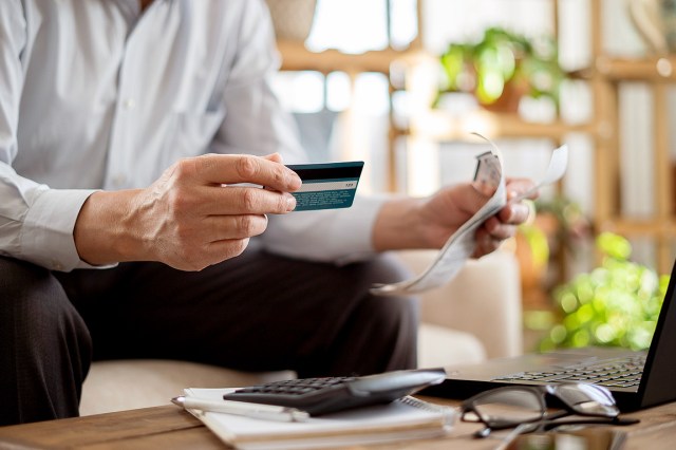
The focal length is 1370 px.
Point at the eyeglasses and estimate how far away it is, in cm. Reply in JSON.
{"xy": [537, 408], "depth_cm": 110.0}
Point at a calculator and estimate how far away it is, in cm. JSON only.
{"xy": [339, 390], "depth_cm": 104.1}
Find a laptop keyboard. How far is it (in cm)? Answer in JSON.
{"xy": [590, 373], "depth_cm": 129.5}
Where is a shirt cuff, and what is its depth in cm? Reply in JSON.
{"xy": [54, 229], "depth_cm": 133.9}
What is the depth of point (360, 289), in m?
1.66
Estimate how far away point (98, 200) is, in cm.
133.0
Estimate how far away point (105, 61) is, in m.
1.64
